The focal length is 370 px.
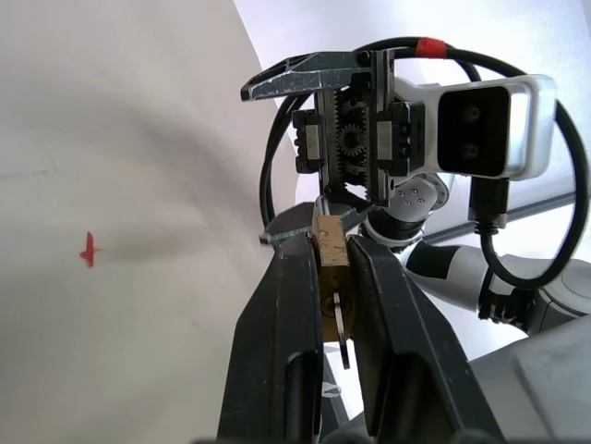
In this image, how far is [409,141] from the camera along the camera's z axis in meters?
0.176

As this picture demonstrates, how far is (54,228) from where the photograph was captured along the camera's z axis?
0.487ft

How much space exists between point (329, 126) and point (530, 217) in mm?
944

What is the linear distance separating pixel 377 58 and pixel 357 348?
0.147 meters

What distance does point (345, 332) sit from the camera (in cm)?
8.8

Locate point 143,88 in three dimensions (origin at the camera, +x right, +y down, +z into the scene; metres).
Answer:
(-0.107, -0.096, 0.254)

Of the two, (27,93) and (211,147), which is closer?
(27,93)

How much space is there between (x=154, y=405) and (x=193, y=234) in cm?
11.6

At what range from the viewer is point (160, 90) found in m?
0.277

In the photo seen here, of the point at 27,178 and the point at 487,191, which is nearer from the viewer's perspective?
the point at 27,178

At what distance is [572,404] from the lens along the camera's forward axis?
225 millimetres

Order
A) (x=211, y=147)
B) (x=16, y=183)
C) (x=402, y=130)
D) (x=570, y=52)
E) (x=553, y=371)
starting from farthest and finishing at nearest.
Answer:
(x=570, y=52) > (x=211, y=147) > (x=553, y=371) > (x=402, y=130) > (x=16, y=183)

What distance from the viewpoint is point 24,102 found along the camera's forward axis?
0.154 m

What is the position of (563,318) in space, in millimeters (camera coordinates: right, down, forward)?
(221, 78, 295)

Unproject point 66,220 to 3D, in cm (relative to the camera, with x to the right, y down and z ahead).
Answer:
(-9.9, -0.1, 15.5)

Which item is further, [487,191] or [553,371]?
[553,371]

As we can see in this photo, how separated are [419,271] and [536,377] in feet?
0.522

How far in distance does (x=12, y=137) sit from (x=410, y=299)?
162mm

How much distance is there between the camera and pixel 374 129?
0.178m

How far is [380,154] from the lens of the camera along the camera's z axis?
0.177 metres

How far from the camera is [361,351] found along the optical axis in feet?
0.251

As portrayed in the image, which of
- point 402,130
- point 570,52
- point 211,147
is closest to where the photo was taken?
point 402,130
